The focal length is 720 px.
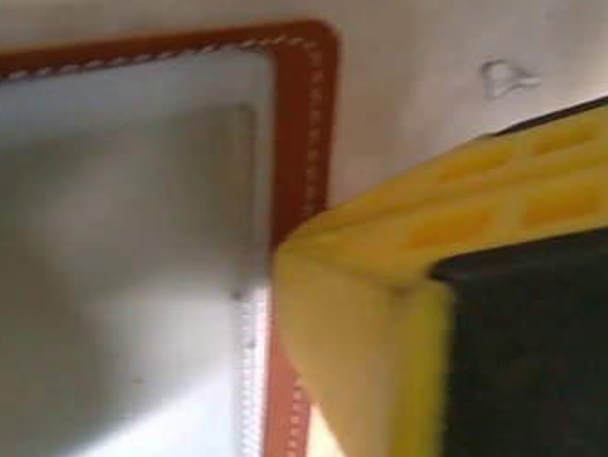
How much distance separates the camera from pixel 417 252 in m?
0.08

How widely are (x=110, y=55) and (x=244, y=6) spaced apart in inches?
0.80

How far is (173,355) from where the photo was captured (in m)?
0.11

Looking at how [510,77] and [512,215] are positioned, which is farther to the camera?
[510,77]

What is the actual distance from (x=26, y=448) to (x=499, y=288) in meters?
0.07

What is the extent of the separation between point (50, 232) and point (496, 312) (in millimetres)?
53

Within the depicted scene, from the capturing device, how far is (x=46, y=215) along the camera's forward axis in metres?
0.09

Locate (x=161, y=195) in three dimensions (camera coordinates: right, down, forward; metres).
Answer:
(-0.020, -0.004, 0.097)

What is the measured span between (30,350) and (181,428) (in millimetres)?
33

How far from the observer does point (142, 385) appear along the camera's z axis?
0.343 ft

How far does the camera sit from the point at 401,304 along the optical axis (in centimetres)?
7.0

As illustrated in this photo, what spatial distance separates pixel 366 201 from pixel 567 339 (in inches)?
1.73

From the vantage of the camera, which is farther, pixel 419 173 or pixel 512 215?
pixel 419 173

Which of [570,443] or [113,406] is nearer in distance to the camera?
[570,443]

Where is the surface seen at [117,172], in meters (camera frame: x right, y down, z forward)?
(-0.024, -0.007, 0.091)

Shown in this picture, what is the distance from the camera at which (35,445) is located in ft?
0.31

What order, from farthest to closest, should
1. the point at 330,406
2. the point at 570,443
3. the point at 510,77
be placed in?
the point at 510,77, the point at 330,406, the point at 570,443

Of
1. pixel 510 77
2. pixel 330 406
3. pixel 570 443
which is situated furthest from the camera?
pixel 510 77

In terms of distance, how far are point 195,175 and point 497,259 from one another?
47 millimetres

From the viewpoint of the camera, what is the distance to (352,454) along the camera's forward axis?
0.289ft

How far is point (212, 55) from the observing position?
95 millimetres

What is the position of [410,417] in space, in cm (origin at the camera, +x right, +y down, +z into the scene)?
(1.1, 2.0, 7.5)

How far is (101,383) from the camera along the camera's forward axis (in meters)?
0.10
